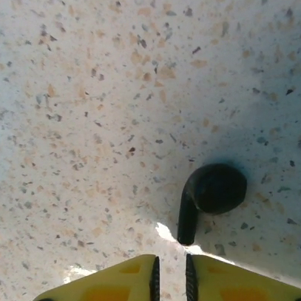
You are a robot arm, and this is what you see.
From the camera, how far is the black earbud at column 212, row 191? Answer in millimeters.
~79 millimeters
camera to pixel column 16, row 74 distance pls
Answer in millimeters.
~110 millimeters
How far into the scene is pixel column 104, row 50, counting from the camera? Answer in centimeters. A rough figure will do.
~9 centimeters
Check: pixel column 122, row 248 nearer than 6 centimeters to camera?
no
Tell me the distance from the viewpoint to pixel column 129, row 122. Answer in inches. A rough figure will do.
~4 inches
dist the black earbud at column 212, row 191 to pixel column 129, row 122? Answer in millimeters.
~36 millimeters
